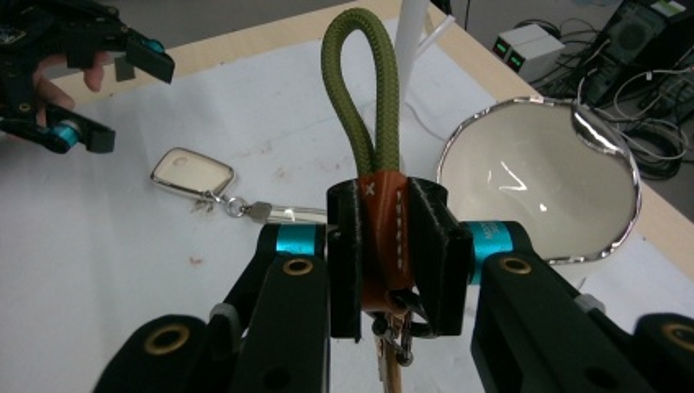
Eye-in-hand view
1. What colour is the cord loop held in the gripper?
Olive green
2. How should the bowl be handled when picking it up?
Grip it gently but firmly by the rim and keep it level, as it could break if dropped.
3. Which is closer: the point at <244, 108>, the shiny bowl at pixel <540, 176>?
the shiny bowl at pixel <540, 176>
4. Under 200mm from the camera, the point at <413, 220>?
yes
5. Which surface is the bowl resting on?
The bowl is on the table, which has a white covering.
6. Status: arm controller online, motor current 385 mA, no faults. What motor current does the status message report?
385 mA
